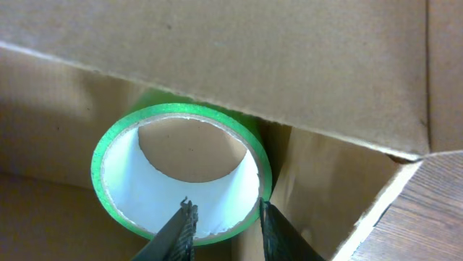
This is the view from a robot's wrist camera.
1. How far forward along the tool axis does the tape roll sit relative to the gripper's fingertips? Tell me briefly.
Still 3 cm.
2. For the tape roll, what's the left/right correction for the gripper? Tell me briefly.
6 cm left, approximately.
